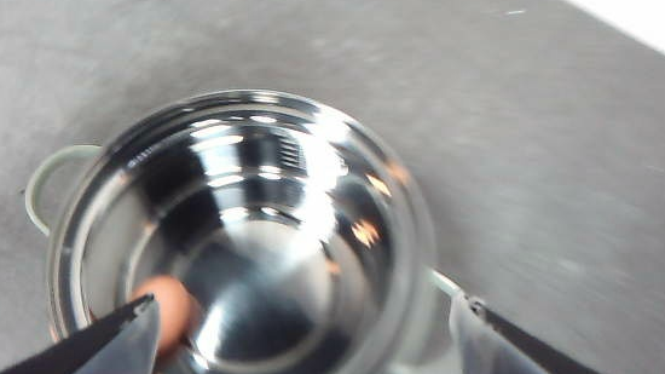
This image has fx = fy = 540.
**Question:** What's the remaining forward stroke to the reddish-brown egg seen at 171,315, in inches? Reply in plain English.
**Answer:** In the pointing direction, the distance still to close between the jaws and the reddish-brown egg seen at 171,315 is 8.8 inches.

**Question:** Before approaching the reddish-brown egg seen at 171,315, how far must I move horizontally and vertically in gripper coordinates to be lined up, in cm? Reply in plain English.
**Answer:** To line the gripper up with the reddish-brown egg seen at 171,315 in its own frame, it should move 10.2 centimeters to the left and 13.9 centimeters down.

